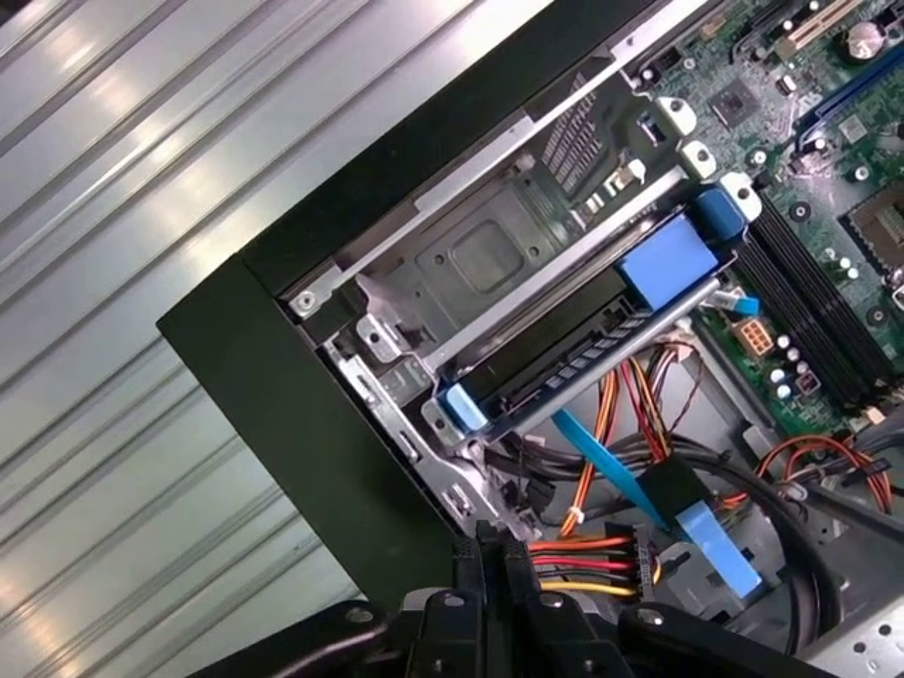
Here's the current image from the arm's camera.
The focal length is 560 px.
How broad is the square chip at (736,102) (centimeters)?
The width across the square chip at (736,102) works out to 2.3 cm.
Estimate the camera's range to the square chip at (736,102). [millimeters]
The square chip at (736,102) lies at roughly 317 mm from the camera.
